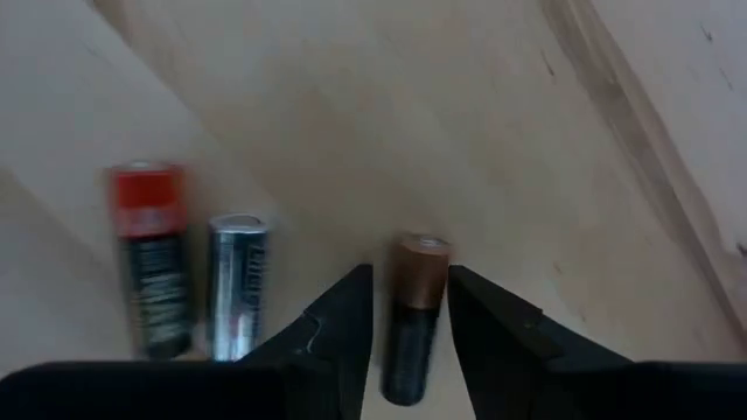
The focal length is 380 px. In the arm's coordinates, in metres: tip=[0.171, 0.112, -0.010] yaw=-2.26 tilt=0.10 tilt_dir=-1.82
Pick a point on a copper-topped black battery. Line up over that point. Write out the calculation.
Copper-topped black battery: pixel (413, 306)
Spot straight below the gripper: (413, 276)
Gap right in the image ≈ -0.001 m
Gap up in the image ≈ -0.006 m
Image right, in the arm's axes = (cos(yaw), sin(yaw)) = (cos(-2.26), sin(-2.26)) = (-0.636, -0.772)
Image up, in the arm's axes = (-sin(yaw), cos(yaw)) = (0.772, -0.636)
Move = gap right · image right + gap up · image up = -0.001 · (-0.636, -0.772) + (-0.006) · (0.772, -0.636) = (-0.004, 0.005) m
Target = tip + move = (0.171, 0.112) + (-0.004, 0.005) = (0.167, 0.117) m
Length of the move = √((-0.004)² + 0.005²) = 0.006 m
Already lined up (within 0.02 m)? 0.006 < 0.02, so yes
